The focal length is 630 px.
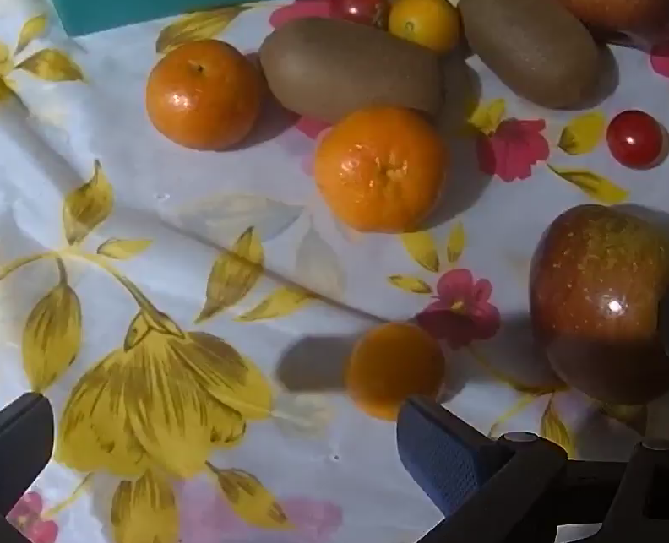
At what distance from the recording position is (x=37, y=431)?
120 mm

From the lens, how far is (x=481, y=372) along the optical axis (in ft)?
0.737

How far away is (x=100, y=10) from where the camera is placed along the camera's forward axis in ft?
0.825

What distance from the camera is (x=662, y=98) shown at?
0.274 m

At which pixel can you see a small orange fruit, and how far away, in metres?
(394,369), 0.201 metres

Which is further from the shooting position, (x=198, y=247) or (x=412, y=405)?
(x=198, y=247)

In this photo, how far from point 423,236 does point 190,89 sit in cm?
10.3

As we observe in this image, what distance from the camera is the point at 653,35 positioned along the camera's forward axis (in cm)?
25.2

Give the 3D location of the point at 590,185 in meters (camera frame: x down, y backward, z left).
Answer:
(-0.035, -0.254, -0.111)

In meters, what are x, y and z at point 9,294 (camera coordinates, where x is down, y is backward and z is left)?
(0.010, -0.221, 0.124)

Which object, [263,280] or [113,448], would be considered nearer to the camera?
[113,448]

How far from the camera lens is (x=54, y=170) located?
0.778 ft

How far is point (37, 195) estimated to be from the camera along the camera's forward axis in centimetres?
23.3

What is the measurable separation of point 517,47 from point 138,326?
185 mm

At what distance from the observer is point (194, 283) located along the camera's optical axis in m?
0.228

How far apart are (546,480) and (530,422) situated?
14.0 cm

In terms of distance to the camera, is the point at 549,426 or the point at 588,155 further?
the point at 588,155

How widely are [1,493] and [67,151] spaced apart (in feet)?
0.575
